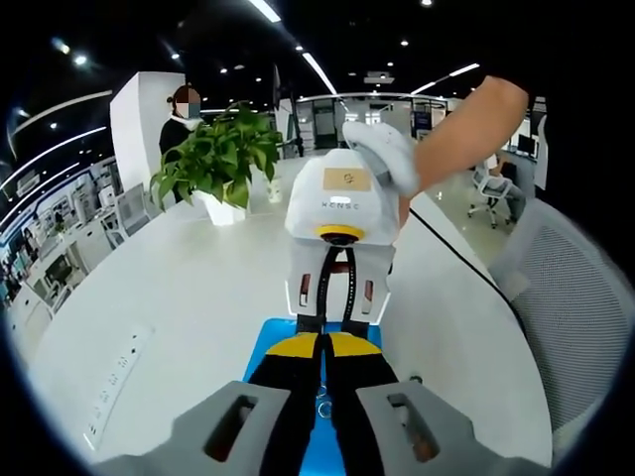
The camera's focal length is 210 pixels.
Let me know whether the point at column 206, row 250 is farther from the camera than 10 inches. (yes/no) Answer: yes
Camera-to-point at column 256, row 161 range? Answer: approximately 19.8 inches
Estimate the distance between the camera and the point at column 456, row 196. Answer: approximately 103.4 inches
Taking depth into account, what's the distance between the point at column 365, row 91 and the point at column 206, row 250? Answer: approximately 240.5 inches
